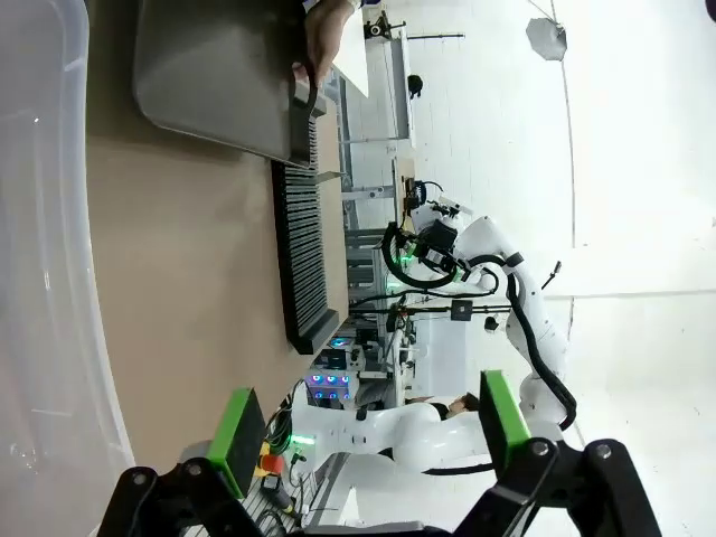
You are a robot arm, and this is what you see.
(1) Depth estimate for the spot at (468, 152), please. Round it. Tell me briefly.
Solution: Estimated at 403 centimeters.
(2) depth from camera for the spot at (659, 515)
Round it. Tell me briefly.
Solution: Depth: 227 centimeters.
(3) Please verify whether the lens is less than 1000 centimeters from the spot at (612, 339).
Solution: Yes.
(4) Compute the depth of the spot at (114, 93) in camera coordinates. Round it. Answer in a sentence.
Solution: I'd estimate 30 centimeters.
(5) Give the depth of the spot at (600, 64) relative to the camera. Round it. Answer in a sentence.
Solution: It's roughly 336 centimeters from the lens.
